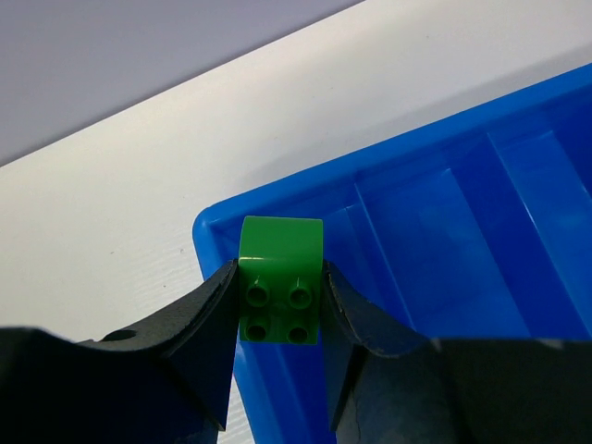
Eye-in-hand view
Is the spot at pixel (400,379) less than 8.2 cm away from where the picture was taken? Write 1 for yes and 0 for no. 1
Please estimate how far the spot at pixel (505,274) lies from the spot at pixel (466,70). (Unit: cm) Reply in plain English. A string stretched from the spot at pixel (505,274) to the spot at pixel (466,70) would measure 16.0 cm.
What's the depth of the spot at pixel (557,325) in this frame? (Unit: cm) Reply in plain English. The z-distance from the camera to the spot at pixel (557,325) is 20.6 cm.
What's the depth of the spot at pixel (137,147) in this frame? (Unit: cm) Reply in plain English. The camera is separated from the spot at pixel (137,147) by 28.9 cm.
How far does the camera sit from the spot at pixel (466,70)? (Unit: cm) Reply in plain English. Measured from the camera, the spot at pixel (466,70) is 28.2 cm away.
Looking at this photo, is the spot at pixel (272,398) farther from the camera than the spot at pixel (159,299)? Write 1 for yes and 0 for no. 0
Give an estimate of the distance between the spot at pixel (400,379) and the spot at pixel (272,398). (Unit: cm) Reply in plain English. distance from the spot at pixel (400,379) to the spot at pixel (272,398) is roughly 14.8 cm
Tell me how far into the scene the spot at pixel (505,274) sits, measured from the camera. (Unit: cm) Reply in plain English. From where the picture was taken, the spot at pixel (505,274) is about 24.0 cm away.
